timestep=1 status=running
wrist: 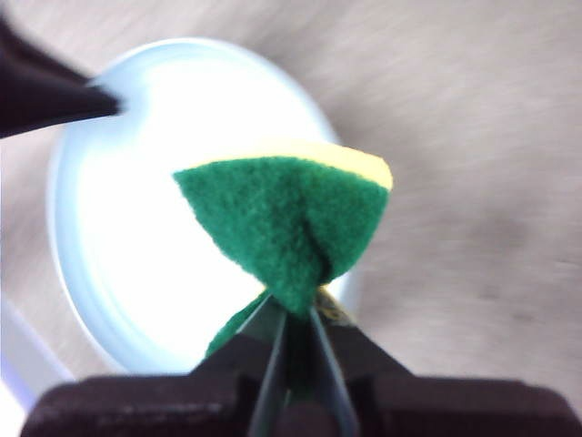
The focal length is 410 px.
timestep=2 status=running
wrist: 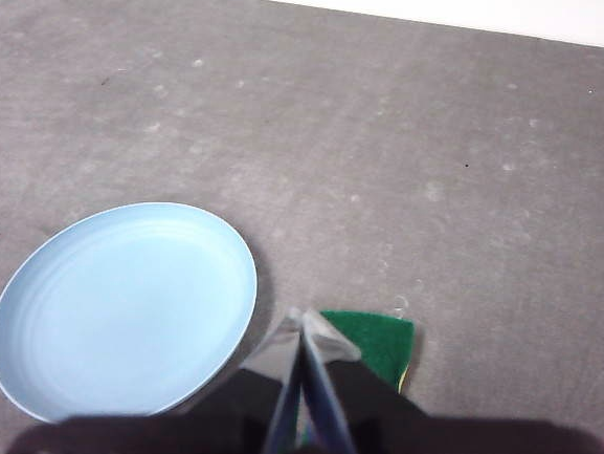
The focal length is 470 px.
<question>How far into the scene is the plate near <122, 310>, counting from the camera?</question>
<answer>37.1 centimeters.</answer>
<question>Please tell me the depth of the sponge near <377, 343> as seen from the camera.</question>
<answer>31.5 centimeters.</answer>
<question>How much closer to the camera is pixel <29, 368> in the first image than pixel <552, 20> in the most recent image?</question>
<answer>25.4 centimeters.</answer>
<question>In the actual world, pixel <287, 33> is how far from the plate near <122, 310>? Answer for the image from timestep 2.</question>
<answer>45.8 centimeters.</answer>
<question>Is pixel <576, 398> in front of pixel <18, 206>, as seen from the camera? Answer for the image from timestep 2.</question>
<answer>Yes.</answer>
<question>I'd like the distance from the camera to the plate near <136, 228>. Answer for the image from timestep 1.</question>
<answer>28.0 centimeters.</answer>
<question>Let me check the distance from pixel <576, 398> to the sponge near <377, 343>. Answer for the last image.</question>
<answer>14.0 centimeters.</answer>
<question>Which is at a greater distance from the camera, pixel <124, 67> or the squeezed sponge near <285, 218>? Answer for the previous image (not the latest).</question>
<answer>Pixel <124, 67>.</answer>
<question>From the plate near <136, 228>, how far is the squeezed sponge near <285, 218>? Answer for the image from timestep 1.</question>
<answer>19.5 centimeters.</answer>
